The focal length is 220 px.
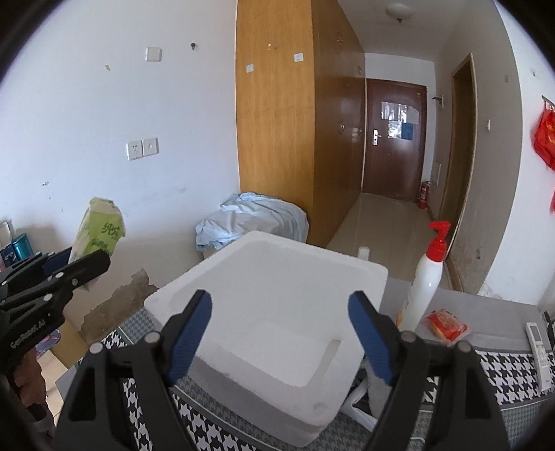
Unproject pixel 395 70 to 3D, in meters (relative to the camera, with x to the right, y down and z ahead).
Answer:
(1.907, -2.563, 2.458)

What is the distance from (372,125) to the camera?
3.067 m

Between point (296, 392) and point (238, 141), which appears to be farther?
point (238, 141)

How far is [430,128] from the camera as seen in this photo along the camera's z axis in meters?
2.581

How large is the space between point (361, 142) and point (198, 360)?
3.450 metres

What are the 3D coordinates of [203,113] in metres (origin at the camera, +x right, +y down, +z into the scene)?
(-0.455, -0.692, 1.152)

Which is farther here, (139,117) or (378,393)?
(139,117)

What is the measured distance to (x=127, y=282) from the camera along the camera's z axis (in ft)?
3.026

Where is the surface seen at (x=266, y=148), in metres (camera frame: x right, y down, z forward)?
(-0.072, -0.523, 1.404)

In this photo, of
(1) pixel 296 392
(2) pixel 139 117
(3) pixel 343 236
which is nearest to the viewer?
(1) pixel 296 392

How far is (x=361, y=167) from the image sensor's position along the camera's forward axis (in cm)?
322.5

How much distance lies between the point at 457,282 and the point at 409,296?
1.619 metres

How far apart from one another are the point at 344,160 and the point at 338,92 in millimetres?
746

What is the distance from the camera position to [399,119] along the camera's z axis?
2793mm

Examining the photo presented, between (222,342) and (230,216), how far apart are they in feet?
3.725

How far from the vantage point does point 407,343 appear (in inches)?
2.44

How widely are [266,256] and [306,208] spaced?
1.192 meters

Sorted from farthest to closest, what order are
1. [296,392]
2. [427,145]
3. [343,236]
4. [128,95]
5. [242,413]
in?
[427,145] → [343,236] → [128,95] → [242,413] → [296,392]

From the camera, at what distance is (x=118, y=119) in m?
0.710

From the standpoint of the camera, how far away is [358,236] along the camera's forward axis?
2.155 metres

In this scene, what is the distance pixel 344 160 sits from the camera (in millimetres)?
2045

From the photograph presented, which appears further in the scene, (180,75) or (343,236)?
(343,236)

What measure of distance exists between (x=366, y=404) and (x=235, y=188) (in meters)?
1.565
